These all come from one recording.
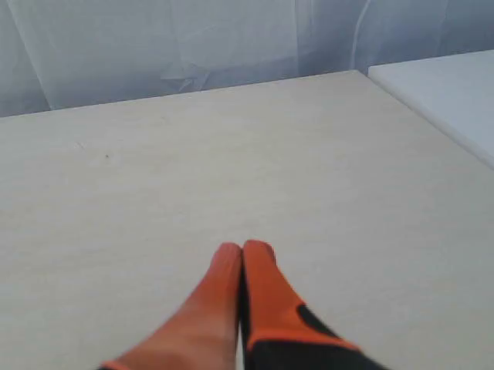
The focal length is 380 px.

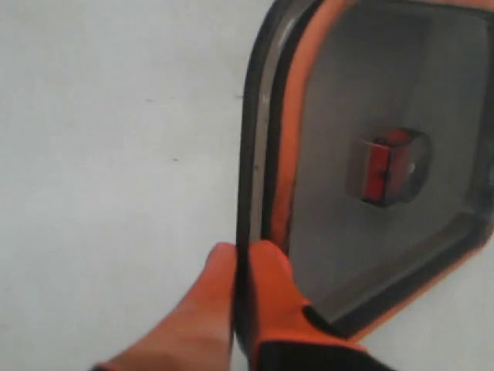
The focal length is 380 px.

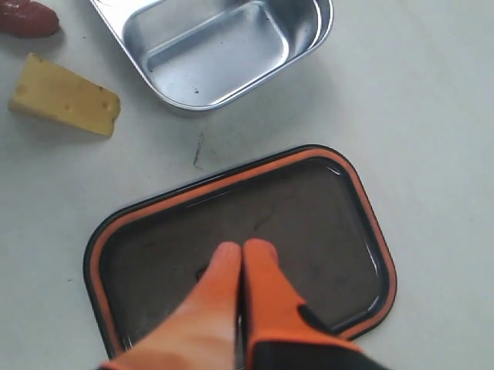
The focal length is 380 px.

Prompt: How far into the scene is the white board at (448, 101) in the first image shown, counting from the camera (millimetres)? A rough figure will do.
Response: 565

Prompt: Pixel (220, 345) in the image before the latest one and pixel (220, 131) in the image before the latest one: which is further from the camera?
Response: pixel (220, 131) in the image before the latest one

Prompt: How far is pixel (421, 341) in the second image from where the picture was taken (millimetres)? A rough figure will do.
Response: 283

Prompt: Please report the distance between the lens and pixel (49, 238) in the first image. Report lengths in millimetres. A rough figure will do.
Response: 381

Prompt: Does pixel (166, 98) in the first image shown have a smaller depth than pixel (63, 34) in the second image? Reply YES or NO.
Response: NO

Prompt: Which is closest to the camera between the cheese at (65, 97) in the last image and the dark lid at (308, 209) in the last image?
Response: cheese

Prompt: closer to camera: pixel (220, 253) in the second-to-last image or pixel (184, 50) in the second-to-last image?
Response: pixel (220, 253) in the second-to-last image

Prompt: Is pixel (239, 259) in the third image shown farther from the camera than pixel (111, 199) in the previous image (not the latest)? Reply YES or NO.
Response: NO

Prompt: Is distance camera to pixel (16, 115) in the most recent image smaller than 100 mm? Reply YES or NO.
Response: NO

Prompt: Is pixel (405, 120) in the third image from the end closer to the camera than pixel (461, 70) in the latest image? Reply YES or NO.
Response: NO

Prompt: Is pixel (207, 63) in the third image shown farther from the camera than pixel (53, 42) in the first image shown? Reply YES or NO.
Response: NO

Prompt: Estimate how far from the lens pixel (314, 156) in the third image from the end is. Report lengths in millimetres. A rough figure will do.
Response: 472

